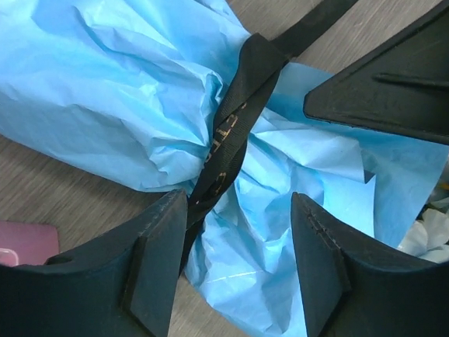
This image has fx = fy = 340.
Would panning the wrist camera slightly right bring the pink box near (13, 244) nearer the image centre?
A) no
B) yes
Answer: A
To set a sponge in the same half of the image as the part of the blue paper wrap near (84, 56), should the robot put it in the right or left half?
A) left
B) right
Answer: A
After a vertical flip (top swapped with bottom), which half of the image would the part of the blue paper wrap near (84, 56) be in, right or left?
A) right
B) left
Answer: B
